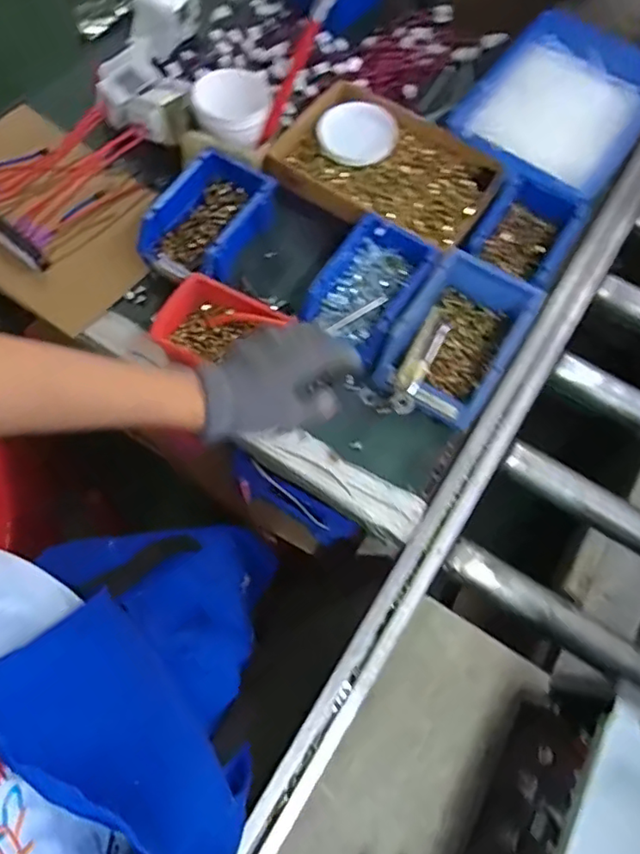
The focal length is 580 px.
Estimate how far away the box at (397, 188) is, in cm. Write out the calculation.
Edges: (289, 126), (476, 223)
Physical span: about 27.9 cm
Span in pixels = sqrt((476 - 289)^2 + (223 - 126)^2) = 211 px
Distance = focal length * physical span / span in pixels = 580 * 27.9 / 211 = 76.7 cm
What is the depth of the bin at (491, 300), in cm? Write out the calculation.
Edges: (495, 269), (418, 407)
Physical span: about 18.2 cm
Span in pixels = sqrt((495 - 418)^2 + (407 - 269)^2) = 158 px
Distance = focal length * physical span / span in pixels = 580 * 18.2 / 158 = 66.8 cm
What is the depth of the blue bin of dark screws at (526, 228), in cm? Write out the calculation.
Edges: (551, 190), (505, 273)
Physical span: about 12.0 cm
Span in pixels = sqrt((551 - 505)^2 + (273 - 190)^2) = 95 px
Distance = focal length * physical span / span in pixels = 580 * 12.0 / 95 = 73.3 cm
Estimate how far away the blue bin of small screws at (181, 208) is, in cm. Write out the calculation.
Edges: (225, 156), (149, 265)
Physical span: about 16.5 cm
Span in pixels = sqrt((225 - 149)^2 + (265 - 156)^2) = 133 px
Distance = focal length * physical span / span in pixels = 580 * 16.5 / 133 = 72.0 cm
